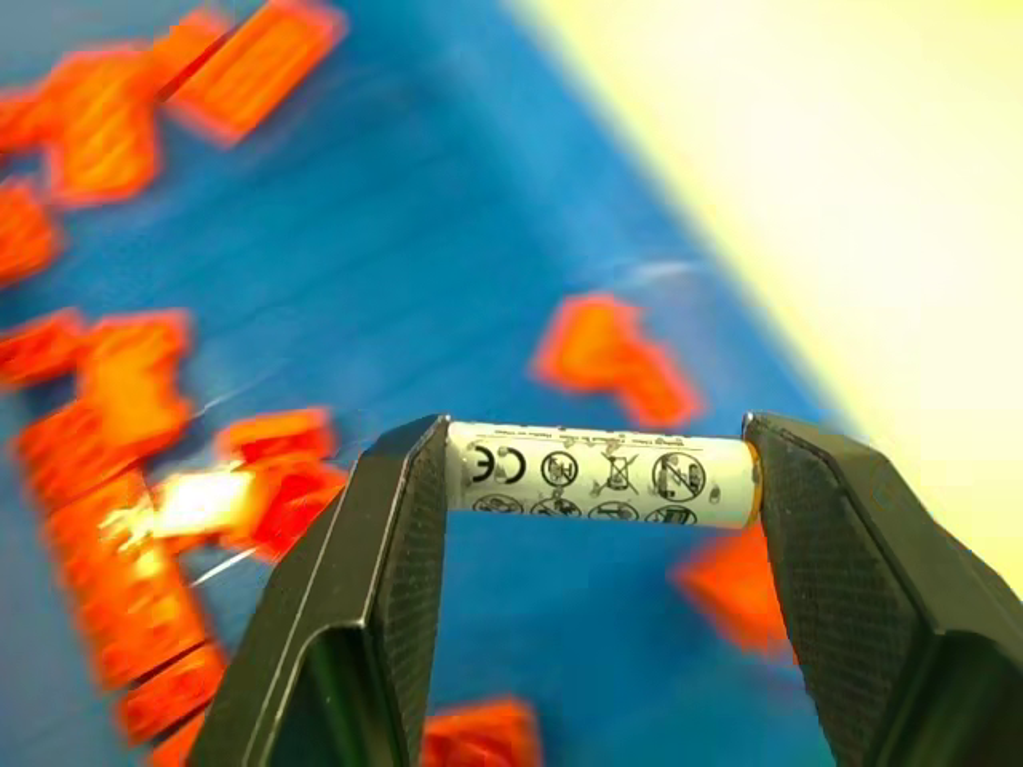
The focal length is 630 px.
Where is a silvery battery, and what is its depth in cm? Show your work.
Position in the image: (600, 475)
Edge pixels: (600, 518), (605, 432)
Apparent size = sqrt((605 - 600)**2 + (518 - 432)**2) = 86 px
Actual size ~ 1.3 cm
Distance from the camera = focal length * actual size / apparent size = 630 * 1.3 / 86 = 9.5 cm
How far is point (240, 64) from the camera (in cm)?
24.6
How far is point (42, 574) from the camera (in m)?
0.185
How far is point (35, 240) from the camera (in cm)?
22.1
